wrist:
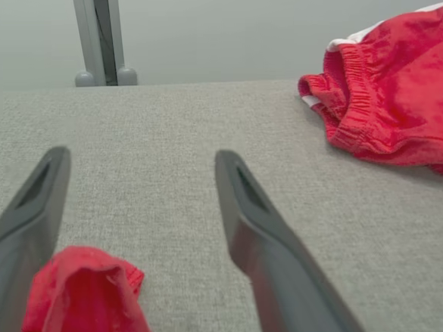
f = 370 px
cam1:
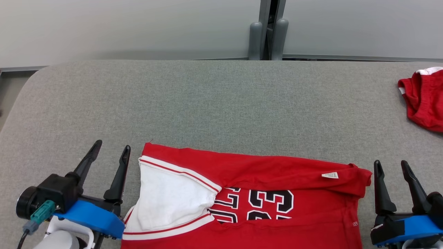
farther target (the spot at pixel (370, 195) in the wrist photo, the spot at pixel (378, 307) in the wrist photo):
spot at pixel (370, 195) in the wrist photo
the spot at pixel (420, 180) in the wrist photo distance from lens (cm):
27.5
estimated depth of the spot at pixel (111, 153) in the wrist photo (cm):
27.5
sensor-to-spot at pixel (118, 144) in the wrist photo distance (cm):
28.4
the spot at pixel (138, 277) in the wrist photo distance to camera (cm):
18.4
